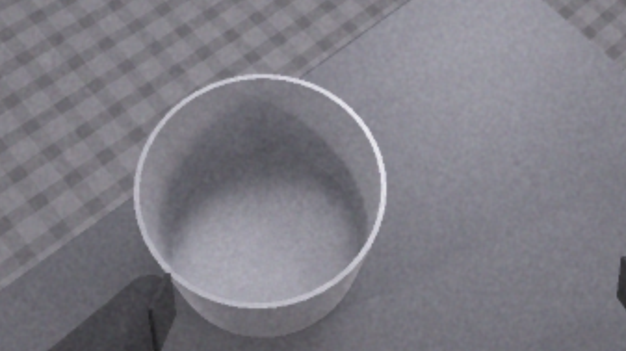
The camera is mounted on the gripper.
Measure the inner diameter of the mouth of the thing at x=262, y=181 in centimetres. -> 7.1 centimetres
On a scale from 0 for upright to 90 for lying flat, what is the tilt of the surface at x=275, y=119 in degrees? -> 1°
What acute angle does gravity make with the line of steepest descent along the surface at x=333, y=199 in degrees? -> 89°
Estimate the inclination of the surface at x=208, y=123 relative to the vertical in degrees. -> 0°
